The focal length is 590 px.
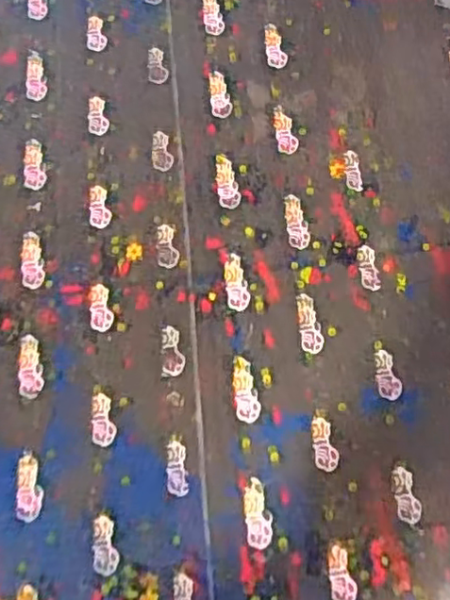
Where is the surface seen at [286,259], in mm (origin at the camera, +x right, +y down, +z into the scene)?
(48, -32, 456)

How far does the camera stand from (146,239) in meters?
0.478

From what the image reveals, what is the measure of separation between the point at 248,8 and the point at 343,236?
0.217m

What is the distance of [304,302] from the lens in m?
0.452

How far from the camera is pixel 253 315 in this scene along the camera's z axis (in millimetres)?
459

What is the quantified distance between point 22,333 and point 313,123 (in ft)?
0.883

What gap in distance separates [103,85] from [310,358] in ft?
0.924

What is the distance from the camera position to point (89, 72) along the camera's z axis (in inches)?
19.69

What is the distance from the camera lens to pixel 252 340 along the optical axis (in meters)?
0.459

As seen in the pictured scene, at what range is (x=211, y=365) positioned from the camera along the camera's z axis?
0.463 meters

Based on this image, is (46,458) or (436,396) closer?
(436,396)

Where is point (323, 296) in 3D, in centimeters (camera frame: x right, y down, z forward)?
(7.4, -0.5, 44.9)

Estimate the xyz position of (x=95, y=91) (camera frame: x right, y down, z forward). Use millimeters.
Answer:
(-109, -177, 498)

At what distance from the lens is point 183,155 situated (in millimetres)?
477

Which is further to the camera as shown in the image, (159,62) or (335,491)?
(159,62)

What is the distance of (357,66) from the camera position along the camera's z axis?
45.2 centimetres

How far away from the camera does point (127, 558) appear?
46.8 cm

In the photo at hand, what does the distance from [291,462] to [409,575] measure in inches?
4.04

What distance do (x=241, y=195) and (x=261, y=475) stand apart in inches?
7.74

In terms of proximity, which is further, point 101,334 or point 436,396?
point 101,334

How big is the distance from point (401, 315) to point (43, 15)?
15.75 inches
